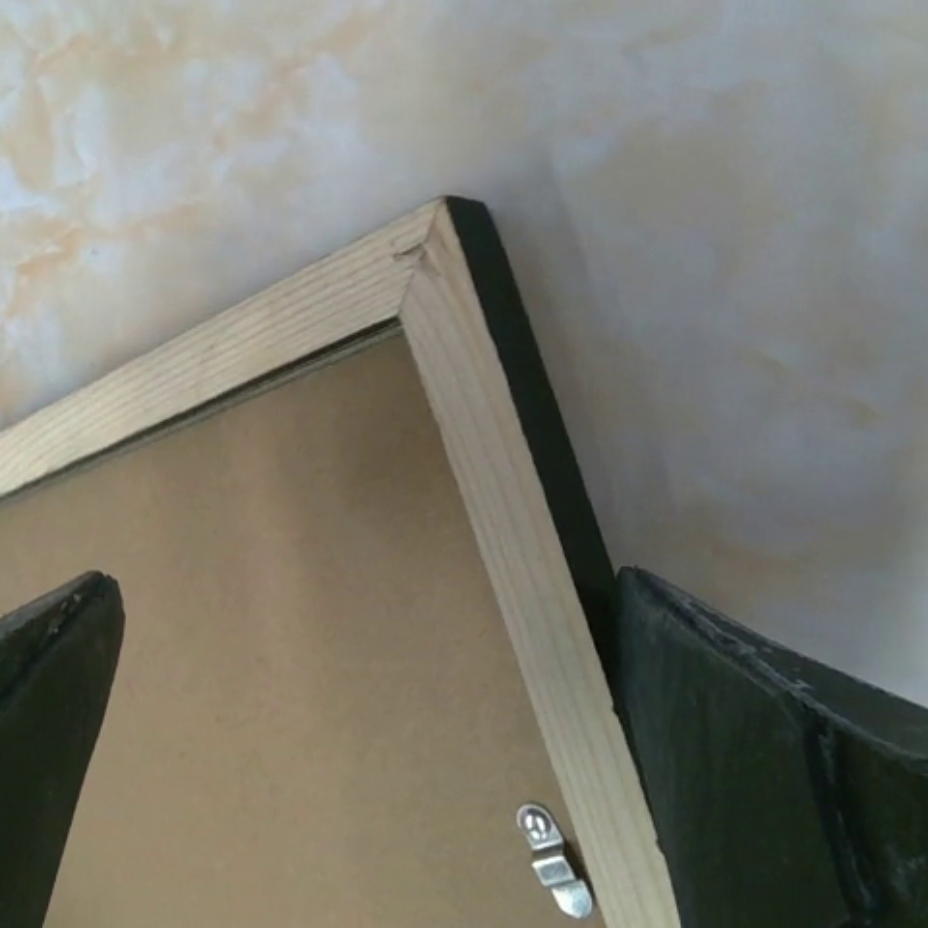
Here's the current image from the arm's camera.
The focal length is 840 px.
Sideways adjustment for the small metal clip located at (553, 869)?
About 3.7 centimeters to the right, I think.
